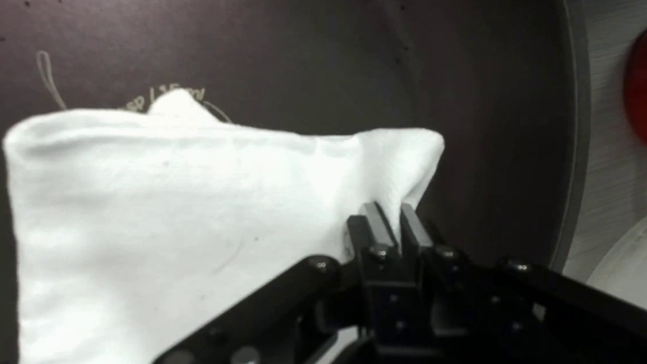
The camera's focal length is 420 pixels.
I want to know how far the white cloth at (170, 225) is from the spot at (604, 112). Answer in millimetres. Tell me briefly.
~236 millimeters
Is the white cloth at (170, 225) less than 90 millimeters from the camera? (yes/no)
No.
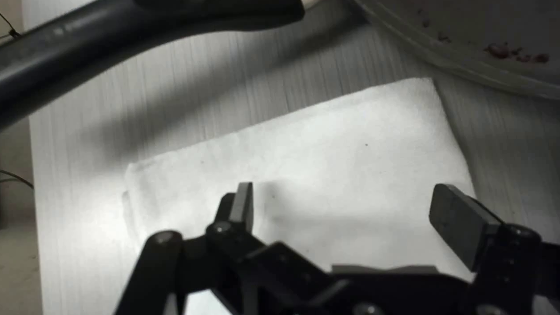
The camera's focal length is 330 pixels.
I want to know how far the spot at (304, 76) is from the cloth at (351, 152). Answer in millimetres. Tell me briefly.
~54 millimeters
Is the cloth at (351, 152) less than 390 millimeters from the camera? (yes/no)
Yes.
